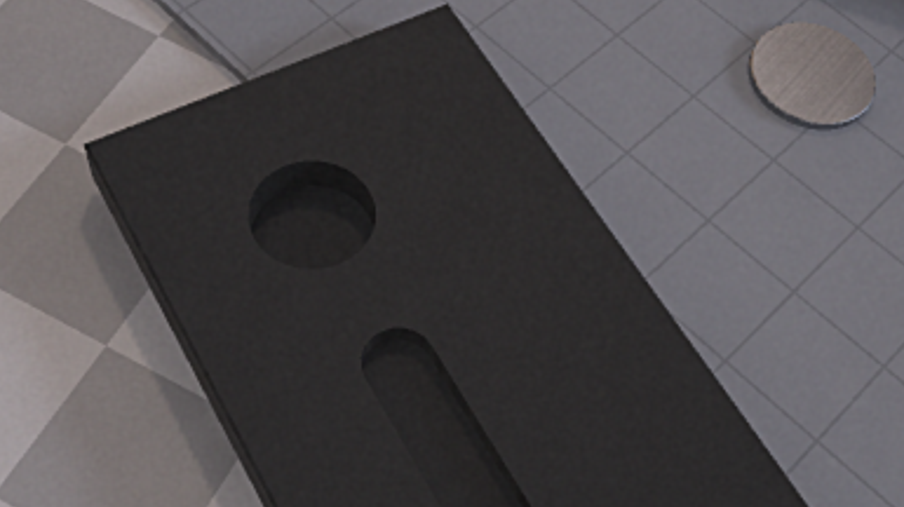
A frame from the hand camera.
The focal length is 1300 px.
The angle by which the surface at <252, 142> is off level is 0°.
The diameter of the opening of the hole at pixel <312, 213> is 0.7 inches.
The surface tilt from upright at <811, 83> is 90°.
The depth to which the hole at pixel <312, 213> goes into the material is 0.3 inches.
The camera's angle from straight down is 30°.
